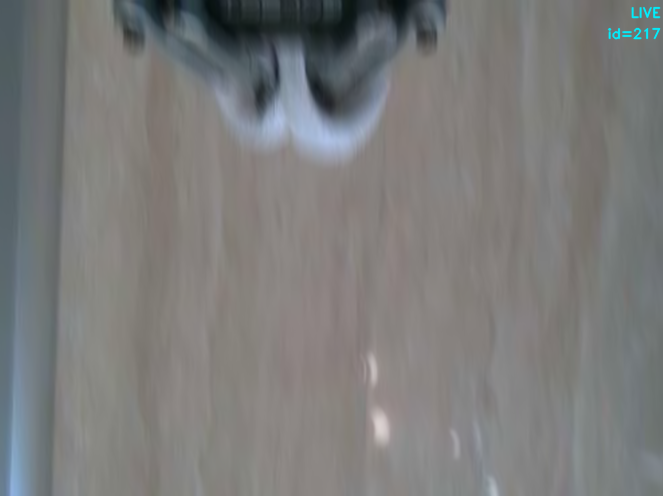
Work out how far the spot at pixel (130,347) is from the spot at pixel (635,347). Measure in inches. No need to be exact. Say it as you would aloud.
fourteen inches
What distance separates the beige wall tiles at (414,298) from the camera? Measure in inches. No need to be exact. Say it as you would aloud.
twelve inches
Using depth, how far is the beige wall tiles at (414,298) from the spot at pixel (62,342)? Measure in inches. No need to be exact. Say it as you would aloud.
ten inches
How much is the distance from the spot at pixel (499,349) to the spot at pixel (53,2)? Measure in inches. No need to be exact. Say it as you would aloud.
fourteen inches
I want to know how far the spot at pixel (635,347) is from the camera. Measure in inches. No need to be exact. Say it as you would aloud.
twelve inches
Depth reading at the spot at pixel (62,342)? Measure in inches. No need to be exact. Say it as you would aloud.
twelve inches
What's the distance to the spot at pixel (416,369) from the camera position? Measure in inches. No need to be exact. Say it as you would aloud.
twelve inches
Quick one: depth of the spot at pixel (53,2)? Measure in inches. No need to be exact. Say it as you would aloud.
twelve inches
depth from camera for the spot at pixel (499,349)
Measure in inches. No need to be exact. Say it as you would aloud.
twelve inches
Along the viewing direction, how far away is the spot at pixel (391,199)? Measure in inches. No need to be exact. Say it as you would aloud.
twelve inches
